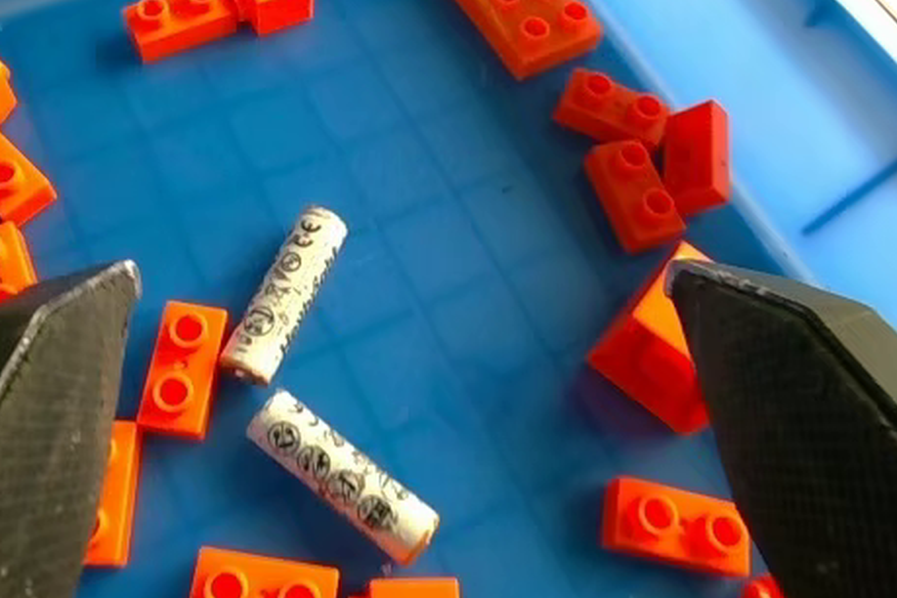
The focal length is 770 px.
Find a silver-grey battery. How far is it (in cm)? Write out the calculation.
Position in the image: (288, 430)
Endpoints: (261, 408), (426, 546)
Apparent size = √((426 - 261)² + (546 - 408)²) = 215 px
Physical size ≈ 4.7 cm
Distance from the camera = focal length · physical size / apparent size = 770 · 4.7 / 215 = 16.8 cm
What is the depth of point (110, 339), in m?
0.09
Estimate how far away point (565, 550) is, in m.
0.18
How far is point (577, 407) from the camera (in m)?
0.20
